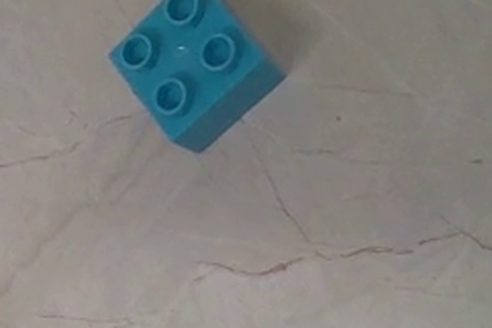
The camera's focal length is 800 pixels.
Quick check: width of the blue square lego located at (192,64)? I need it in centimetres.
3.0 centimetres, roughly.
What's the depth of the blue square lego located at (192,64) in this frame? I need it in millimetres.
Around 202 millimetres.
